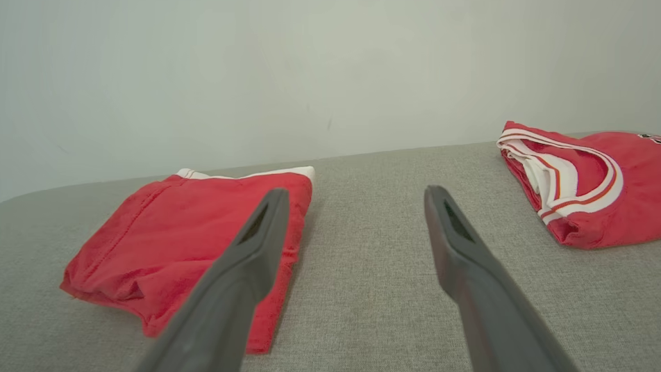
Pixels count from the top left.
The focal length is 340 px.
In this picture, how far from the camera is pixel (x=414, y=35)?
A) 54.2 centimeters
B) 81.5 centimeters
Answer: A
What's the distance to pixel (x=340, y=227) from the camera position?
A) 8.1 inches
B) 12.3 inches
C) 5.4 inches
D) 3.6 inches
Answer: B
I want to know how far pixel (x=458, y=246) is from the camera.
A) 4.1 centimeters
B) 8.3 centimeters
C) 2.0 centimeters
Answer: B
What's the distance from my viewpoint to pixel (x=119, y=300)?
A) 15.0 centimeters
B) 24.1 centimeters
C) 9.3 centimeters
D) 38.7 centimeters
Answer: B
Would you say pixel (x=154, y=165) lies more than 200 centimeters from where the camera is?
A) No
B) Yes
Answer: A
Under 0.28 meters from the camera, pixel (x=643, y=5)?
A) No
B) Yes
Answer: A
